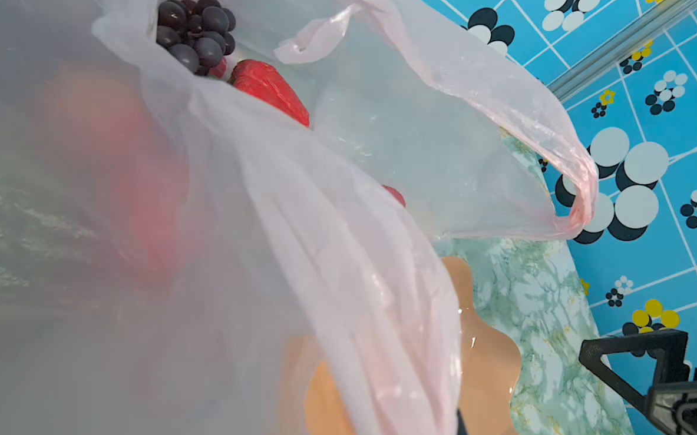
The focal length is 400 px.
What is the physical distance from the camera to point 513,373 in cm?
35.9

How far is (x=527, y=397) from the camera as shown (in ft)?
1.477

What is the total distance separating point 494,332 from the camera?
0.367m

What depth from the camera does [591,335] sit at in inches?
23.76

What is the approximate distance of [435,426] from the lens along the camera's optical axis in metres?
0.080

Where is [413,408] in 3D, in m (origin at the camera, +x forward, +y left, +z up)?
(0.079, -0.014, -0.035)

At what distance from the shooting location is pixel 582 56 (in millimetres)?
732

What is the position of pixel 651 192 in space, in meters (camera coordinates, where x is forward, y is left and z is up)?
(0.629, -0.561, 0.042)

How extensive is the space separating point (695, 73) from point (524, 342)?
56.8 cm

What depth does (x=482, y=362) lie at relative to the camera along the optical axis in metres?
0.359

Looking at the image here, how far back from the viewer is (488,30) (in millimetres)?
669

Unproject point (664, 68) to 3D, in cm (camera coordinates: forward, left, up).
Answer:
(63.3, -60.0, 26.6)

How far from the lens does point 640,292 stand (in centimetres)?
62.7

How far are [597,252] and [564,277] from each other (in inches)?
5.33
